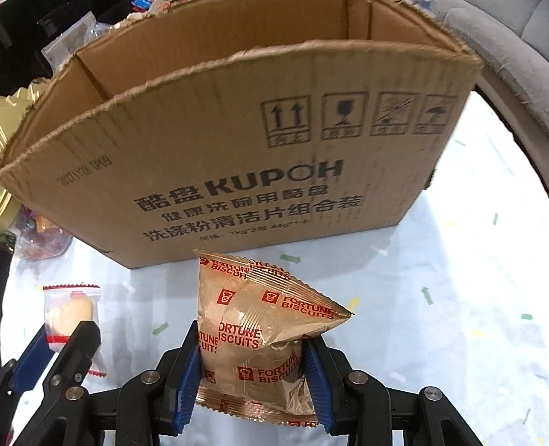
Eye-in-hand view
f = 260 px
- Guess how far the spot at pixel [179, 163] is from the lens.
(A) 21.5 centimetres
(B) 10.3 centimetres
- B
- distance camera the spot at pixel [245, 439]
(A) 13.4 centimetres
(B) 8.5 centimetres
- A
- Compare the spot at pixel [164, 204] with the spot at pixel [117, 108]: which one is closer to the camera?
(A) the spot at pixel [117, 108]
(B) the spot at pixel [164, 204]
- A
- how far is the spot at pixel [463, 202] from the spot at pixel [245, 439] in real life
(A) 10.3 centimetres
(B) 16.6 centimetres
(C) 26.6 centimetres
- C
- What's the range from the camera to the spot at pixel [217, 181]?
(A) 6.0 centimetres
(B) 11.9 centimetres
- B
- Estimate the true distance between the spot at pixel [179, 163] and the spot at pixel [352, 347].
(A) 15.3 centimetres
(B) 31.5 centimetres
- A
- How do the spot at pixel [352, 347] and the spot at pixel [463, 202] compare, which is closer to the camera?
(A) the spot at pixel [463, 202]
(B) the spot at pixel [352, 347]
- B
